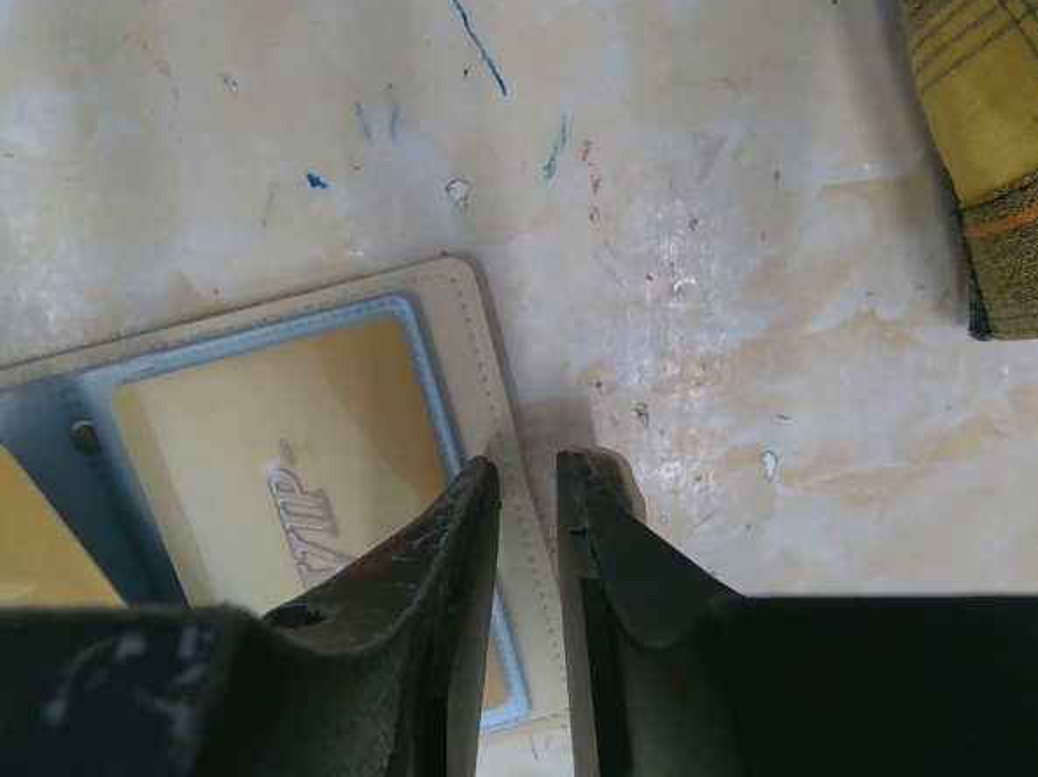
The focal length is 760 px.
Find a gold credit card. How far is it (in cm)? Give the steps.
Pixel: (280, 443)
Opposite edges: (150, 510), (433, 429)
Size in the image = sqrt((433 - 150)**2 + (510 - 429)**2) = 294 px
Real size ~ 5.7 cm
Distance from the camera = focal length * real size / size in the image = 760 * 5.7 / 294 = 14.7 cm
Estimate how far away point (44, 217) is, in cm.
13.6
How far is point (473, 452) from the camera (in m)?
0.152
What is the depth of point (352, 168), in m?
0.138
